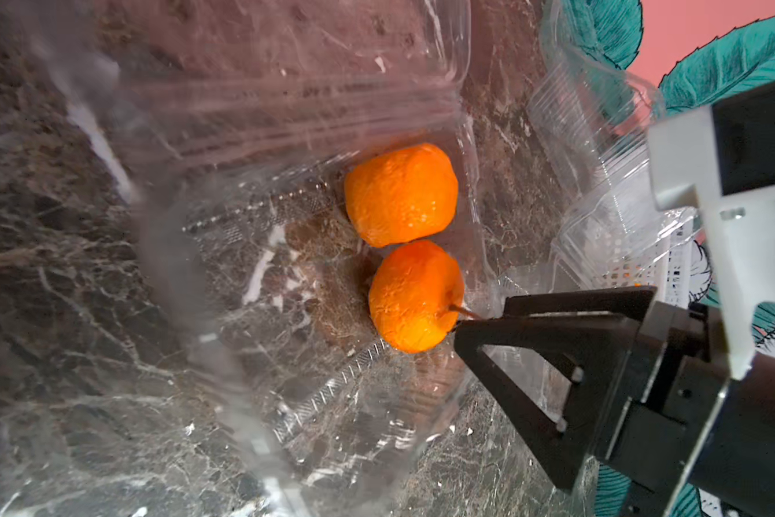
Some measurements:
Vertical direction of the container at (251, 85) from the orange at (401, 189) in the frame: up
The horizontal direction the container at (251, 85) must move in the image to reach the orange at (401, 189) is right.
